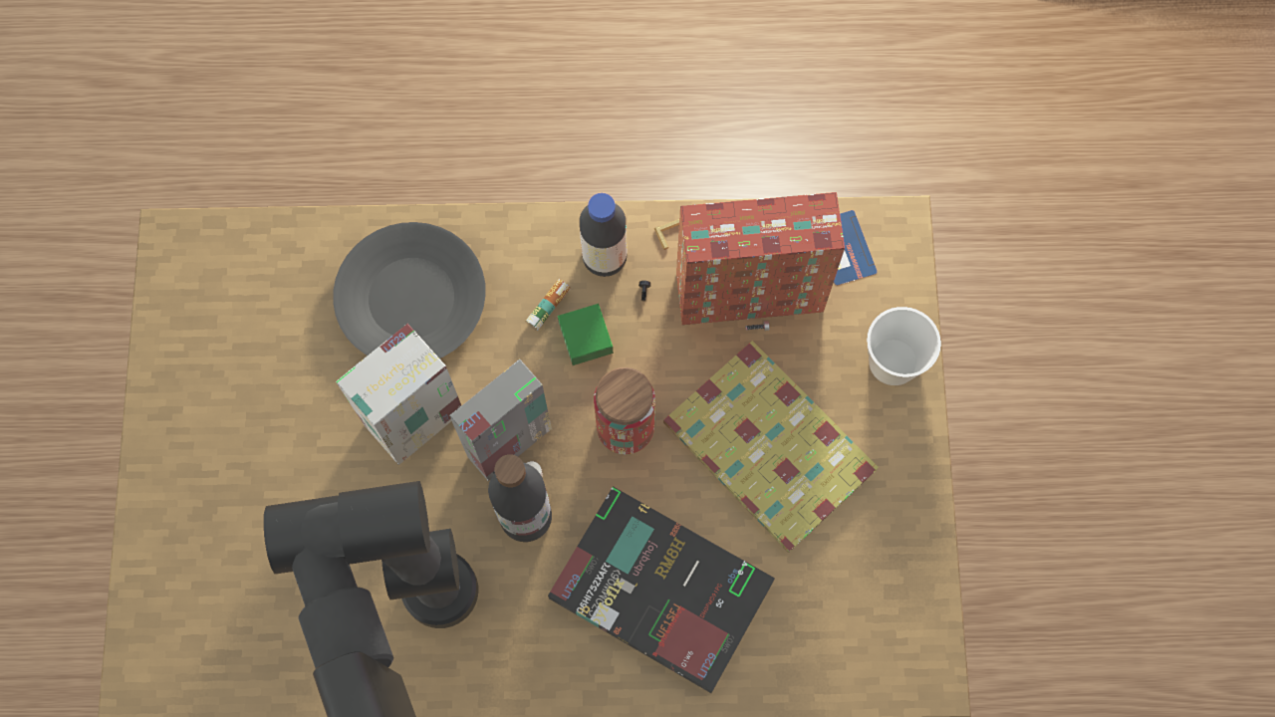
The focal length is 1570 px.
- What's the depth to the box located at (502, 418)?
[A] 1.65m
[B] 0.86m
- A
- Camera-wise, the block located at (585, 334) or the surface at (451, 200), which is closer?
[A] the block located at (585, 334)
[B] the surface at (451, 200)
- A
- Which has more distance from the camera: the surface at (441, 552) or the surface at (422, 318)?
[A] the surface at (422, 318)
[B] the surface at (441, 552)
- A
- I need the depth offset of the surface at (956, 354) relative to the cup located at (901, 345), please.
[A] 0.84m
[B] 0.46m
- A
- Report the point-to-point distance between the box located at (502, 418) and the cup located at (901, 345).
[A] 0.50m
[B] 0.77m
[C] 0.33m
[D] 1.18m
- A
- How much distance separates the camera from the surface at (429, 395)?
[A] 1.70m
[B] 0.39m
[C] 0.82m
[D] 3.53m
- A
- What's the range from the camera to the surface at (829, 443)?
[A] 3.86m
[B] 1.81m
[C] 0.85m
- B
- So how far is the block located at (585, 334) from the surface at (624, 611)?
[A] 0.33m
[B] 0.03m
[C] 0.07m
[D] 0.15m
- A
